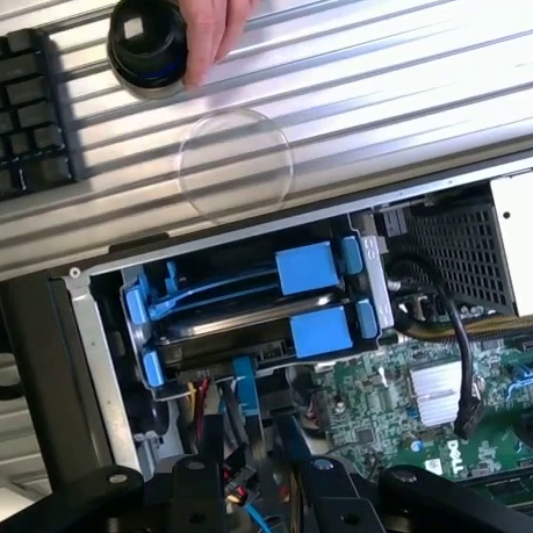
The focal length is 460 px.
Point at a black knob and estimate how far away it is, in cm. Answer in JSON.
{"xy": [145, 48], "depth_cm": 32.2}
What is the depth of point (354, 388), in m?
0.354
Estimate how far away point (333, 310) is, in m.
0.214
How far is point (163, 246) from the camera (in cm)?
20.4
